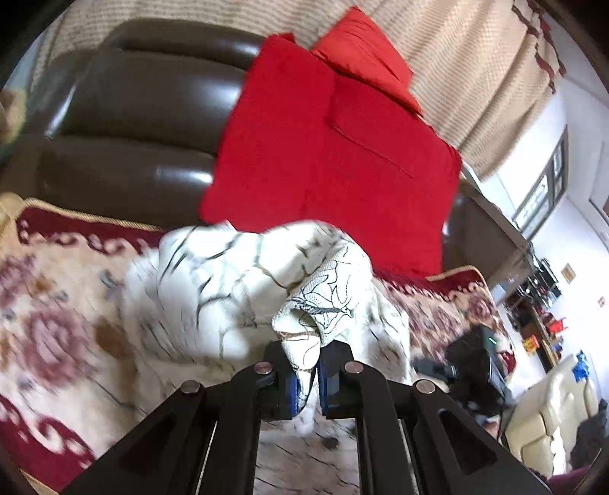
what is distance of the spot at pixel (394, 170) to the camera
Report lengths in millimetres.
That's 635 mm.
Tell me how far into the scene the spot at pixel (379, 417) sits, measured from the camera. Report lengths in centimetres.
Looks like 5 cm.
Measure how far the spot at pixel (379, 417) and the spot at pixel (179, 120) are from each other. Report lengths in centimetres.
Approximately 56 cm.
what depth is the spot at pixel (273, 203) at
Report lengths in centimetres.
Somewhere near 50 cm.
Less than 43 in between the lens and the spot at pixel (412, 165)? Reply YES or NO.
YES
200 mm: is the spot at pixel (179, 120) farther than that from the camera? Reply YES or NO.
YES
